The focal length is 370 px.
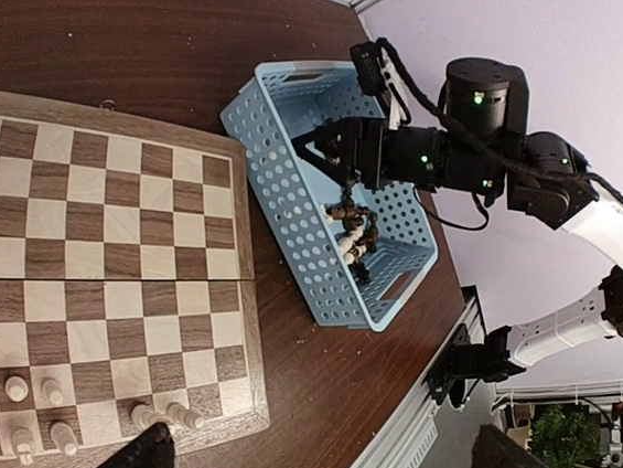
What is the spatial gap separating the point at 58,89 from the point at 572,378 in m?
1.046

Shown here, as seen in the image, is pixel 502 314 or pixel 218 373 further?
pixel 502 314

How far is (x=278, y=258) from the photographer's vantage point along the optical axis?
407 millimetres

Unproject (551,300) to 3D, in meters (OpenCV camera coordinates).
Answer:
(0.533, 0.141, 0.696)

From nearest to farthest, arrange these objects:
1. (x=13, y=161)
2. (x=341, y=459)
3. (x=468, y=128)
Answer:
1. (x=13, y=161)
2. (x=468, y=128)
3. (x=341, y=459)

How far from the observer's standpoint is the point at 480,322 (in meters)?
0.805

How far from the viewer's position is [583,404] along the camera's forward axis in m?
0.649

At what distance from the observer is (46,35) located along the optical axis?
0.846ft

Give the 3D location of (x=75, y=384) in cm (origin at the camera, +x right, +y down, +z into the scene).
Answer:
(-16.6, 10.2, 20.9)

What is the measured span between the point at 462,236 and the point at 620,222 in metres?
0.520

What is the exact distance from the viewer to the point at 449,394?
2.040ft

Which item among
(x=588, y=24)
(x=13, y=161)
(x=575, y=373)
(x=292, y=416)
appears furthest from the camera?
(x=575, y=373)

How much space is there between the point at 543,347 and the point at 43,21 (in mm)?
764

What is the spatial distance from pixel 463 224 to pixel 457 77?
566 mm

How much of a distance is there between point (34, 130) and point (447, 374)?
0.673 meters

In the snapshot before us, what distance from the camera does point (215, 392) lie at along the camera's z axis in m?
0.288

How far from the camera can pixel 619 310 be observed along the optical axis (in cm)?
35.8

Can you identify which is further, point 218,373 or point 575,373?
point 575,373

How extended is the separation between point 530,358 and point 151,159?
1.953 feet

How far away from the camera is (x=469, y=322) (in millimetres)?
751

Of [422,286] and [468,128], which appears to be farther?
[422,286]

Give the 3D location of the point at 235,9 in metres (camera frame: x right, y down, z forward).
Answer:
(-0.107, -0.313, 0.448)

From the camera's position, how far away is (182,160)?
0.318 meters
